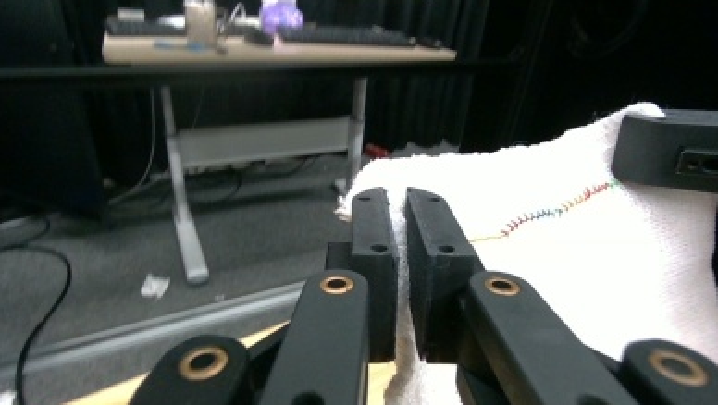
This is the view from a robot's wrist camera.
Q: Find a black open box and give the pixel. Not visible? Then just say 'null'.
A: null
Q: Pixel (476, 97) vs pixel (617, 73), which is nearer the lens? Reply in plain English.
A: Measured from the camera, the closer of pixel (476, 97) and pixel (617, 73) is pixel (617, 73).
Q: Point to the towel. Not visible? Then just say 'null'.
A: (594, 256)
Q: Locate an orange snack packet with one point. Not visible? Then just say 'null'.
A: null
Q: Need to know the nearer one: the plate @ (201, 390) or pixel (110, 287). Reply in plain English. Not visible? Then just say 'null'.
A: null
